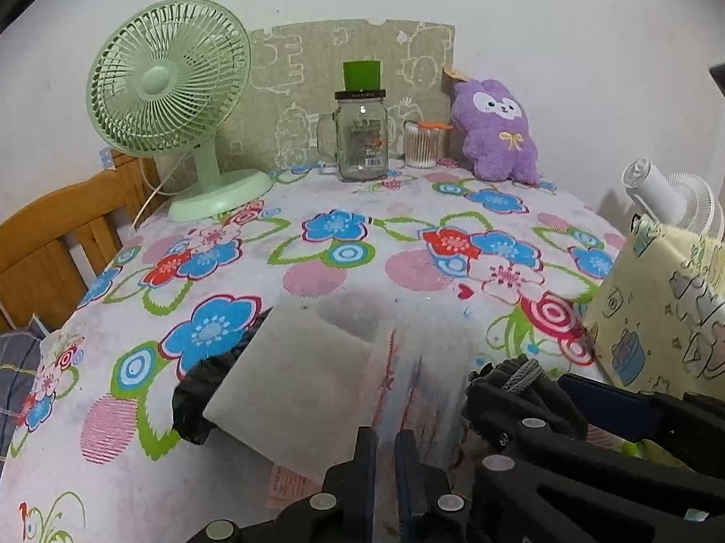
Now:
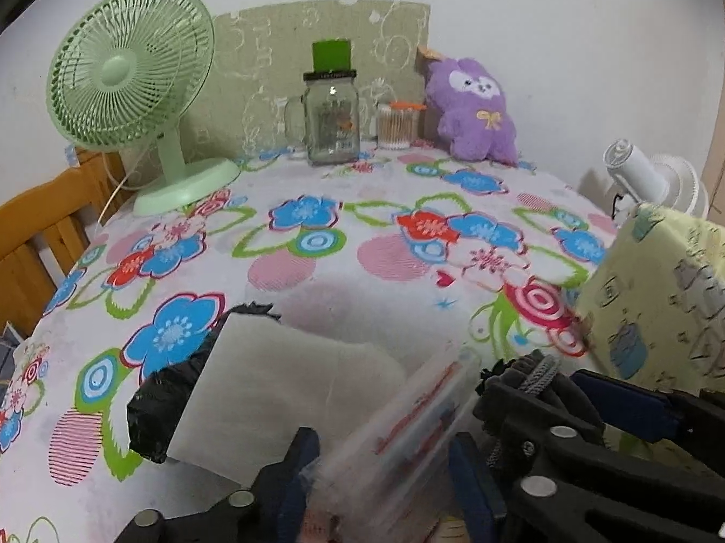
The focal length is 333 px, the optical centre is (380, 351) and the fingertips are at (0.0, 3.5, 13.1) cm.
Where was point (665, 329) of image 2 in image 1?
[661, 336]
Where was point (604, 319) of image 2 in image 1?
[608, 329]
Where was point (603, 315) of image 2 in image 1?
[607, 325]
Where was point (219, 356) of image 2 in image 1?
[264, 348]
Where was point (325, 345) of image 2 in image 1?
[358, 344]
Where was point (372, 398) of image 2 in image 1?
[397, 394]
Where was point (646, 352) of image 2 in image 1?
[644, 358]
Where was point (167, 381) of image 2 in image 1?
[214, 367]
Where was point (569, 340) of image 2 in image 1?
[578, 350]
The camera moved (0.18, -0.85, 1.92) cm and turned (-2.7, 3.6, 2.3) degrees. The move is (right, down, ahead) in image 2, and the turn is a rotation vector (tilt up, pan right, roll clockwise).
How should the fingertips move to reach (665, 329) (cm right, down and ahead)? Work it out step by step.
Same point in image 1: (661, 336)
Lens distortion: noticeable, but triangulation still works here
With the camera's turn undone = (661, 336) rotated by (2.7, -3.6, -2.3) degrees = (627, 311)
Parallax in x = 627 − 665 = -38 px
Pixels from centre = 627 − 380 = 247 px
Depth = (focal length × move right − pixels from centre × move ahead) ÷ parallax = (333 × 0.18 − 247 × 1.92) ÷ (-38) = (59.94 − 474.24) ÷ (-38) = -414.3 ÷ (-38) = 10.9 cm
Right of the camera ≈ 12.9 cm
Down from the camera ≈ -1.0 cm
Offset = (right, down, depth) − fingertips = (12.9, -1.0, 10.9) − (0.0, 3.5, 13.1) = (12.9, -4.5, -2.2) cm
If I closed now, would that point be between the fingertips? no
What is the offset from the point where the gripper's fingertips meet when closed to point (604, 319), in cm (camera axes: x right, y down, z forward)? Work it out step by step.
Same point in image 1: (608, 329)
Lens distortion: too large to triangulate
Depth ≈ 16.5 cm
Right of the camera ≈ 13.3 cm
Down from the camera ≈ -1.9 cm
Offset = (right, down, depth) − fingertips = (13.3, -1.9, 16.5) − (0.0, 3.5, 13.1) = (13.3, -5.4, 3.4) cm
If I closed now, would that point be between the fingertips? no
